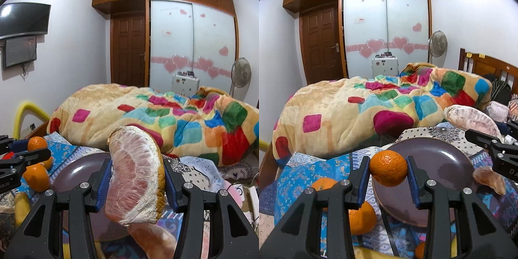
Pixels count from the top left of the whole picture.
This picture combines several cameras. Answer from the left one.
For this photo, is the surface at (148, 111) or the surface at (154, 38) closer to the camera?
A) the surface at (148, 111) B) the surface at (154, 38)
A
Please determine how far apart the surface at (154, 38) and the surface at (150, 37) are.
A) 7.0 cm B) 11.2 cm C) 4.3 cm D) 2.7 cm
A
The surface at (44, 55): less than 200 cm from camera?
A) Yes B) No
A
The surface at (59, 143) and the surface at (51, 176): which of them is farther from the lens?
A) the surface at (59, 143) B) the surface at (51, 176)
A
